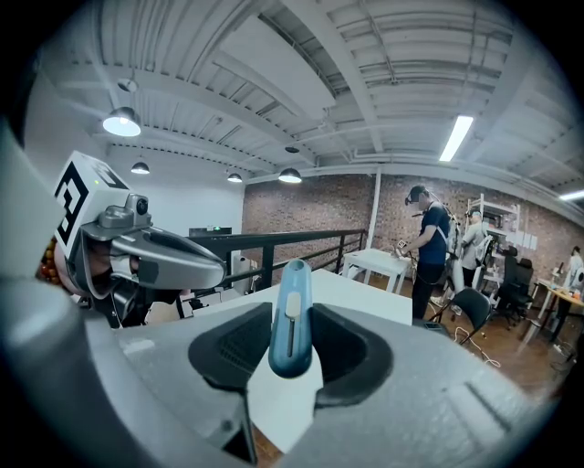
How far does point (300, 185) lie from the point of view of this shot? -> About 426 centimetres.
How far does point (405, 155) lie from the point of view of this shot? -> About 209 centimetres.
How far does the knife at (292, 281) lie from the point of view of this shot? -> About 11 centimetres.
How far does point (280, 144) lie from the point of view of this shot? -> About 277 centimetres.
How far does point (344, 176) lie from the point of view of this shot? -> About 342 centimetres.
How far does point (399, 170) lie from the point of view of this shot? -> About 255 centimetres.
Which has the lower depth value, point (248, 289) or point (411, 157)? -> Point (411, 157) is closer.
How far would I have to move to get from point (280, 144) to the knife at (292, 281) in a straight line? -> I'd say 335 centimetres.
